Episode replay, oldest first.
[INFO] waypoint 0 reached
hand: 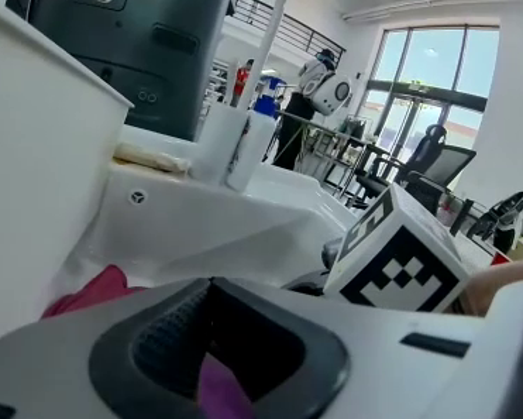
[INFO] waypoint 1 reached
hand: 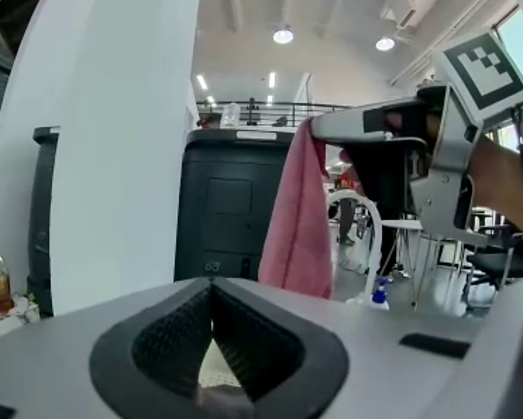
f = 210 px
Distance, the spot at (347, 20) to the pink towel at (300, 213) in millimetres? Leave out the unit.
6436
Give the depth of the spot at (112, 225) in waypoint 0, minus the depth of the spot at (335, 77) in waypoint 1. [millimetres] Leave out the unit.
-5081
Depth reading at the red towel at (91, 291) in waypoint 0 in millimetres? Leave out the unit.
178
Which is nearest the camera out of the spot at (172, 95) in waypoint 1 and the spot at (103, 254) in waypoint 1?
spot at (103, 254) in waypoint 1
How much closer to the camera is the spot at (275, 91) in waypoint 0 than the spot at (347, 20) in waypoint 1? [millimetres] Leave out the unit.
3838
